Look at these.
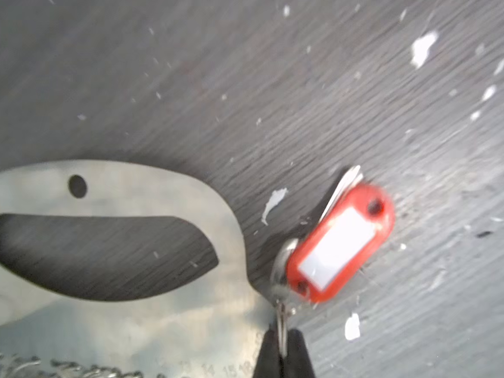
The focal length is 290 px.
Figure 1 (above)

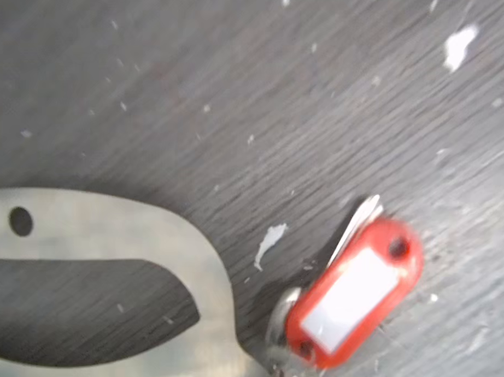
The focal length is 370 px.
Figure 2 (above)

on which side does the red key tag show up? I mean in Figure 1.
right
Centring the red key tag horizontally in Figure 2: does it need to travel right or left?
left
